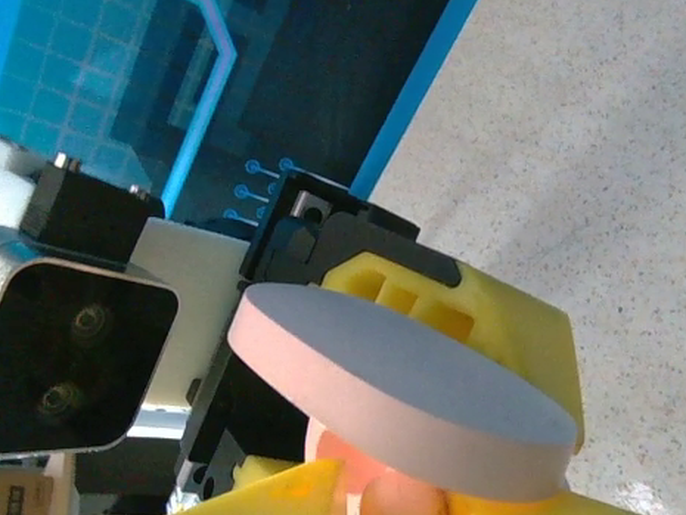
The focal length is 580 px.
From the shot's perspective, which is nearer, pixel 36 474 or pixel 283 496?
pixel 283 496

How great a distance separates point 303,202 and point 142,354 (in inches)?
2.29

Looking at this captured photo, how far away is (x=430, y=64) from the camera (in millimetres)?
704

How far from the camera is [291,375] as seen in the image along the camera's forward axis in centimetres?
7.8

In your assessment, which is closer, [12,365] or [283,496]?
[283,496]

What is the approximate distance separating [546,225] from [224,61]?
1.372 feet

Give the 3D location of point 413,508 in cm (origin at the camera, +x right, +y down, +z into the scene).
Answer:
(1.0, 3.5, 8.0)

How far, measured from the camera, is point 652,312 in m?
0.369

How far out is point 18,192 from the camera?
0.433 ft

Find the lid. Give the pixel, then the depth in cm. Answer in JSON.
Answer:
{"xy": [402, 385], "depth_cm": 7.4}

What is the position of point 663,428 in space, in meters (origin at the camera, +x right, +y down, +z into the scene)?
(0.200, 0.107, 0.343)

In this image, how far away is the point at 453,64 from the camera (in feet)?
2.139

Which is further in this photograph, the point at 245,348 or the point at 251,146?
the point at 251,146

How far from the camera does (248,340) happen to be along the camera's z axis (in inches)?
3.40

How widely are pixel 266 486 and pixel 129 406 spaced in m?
0.069

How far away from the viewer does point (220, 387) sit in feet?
0.496

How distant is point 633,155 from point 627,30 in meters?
0.115

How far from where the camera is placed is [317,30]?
0.692 meters
